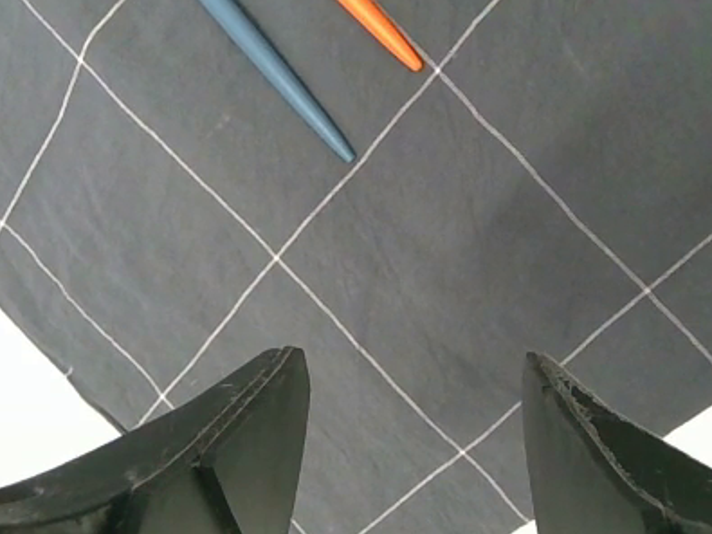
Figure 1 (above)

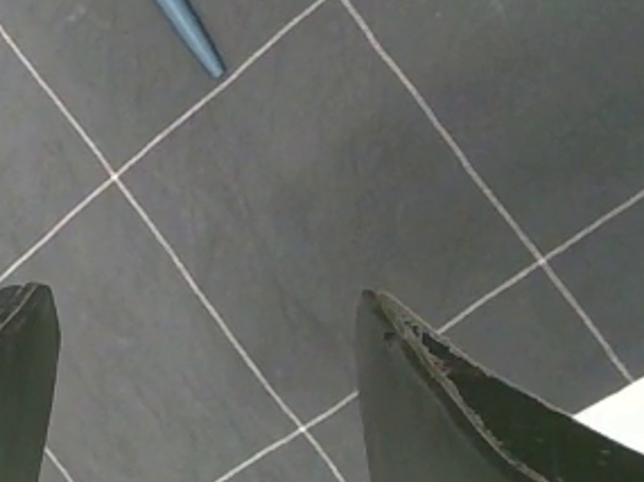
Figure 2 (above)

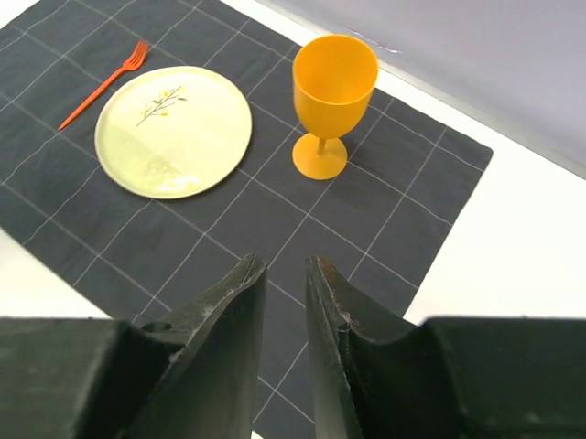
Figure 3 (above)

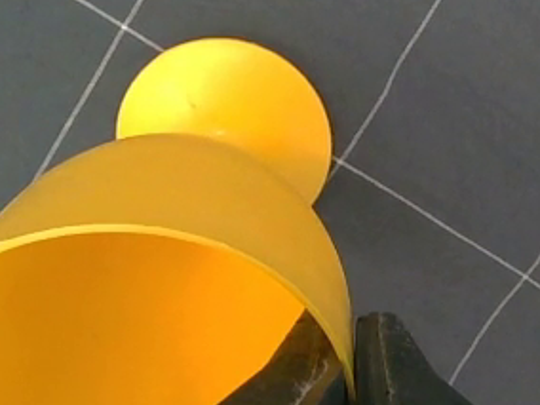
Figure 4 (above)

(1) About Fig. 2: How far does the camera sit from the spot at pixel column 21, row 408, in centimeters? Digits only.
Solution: 12.2
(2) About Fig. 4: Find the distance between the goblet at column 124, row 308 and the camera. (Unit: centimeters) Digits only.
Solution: 16.9
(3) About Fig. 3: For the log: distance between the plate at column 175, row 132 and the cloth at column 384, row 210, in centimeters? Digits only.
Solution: 30.1
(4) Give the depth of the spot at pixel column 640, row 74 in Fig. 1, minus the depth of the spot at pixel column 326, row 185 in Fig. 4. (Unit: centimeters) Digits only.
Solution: -8.3
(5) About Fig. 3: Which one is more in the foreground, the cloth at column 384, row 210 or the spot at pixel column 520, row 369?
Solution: spot at pixel column 520, row 369
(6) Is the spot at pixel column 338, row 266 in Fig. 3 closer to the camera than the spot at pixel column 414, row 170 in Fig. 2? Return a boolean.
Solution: false
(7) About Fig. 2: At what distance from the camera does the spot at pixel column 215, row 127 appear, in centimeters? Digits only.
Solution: 25.8
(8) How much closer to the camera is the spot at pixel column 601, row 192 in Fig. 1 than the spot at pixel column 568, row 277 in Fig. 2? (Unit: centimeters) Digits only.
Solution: 4.1
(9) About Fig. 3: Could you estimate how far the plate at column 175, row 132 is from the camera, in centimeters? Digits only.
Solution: 49.2
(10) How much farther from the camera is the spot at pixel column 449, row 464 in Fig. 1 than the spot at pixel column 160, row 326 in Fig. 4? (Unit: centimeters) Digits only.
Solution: 8.2
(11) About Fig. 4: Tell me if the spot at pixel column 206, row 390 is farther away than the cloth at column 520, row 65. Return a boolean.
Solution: false
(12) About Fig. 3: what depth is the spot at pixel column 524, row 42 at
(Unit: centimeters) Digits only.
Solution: 43.4
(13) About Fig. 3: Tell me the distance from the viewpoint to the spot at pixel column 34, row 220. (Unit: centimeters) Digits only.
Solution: 45.0
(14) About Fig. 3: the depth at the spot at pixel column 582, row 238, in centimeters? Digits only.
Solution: 45.8
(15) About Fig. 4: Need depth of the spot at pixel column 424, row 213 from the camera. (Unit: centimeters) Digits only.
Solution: 28.1
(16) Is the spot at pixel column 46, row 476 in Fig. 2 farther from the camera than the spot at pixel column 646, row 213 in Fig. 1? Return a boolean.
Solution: true
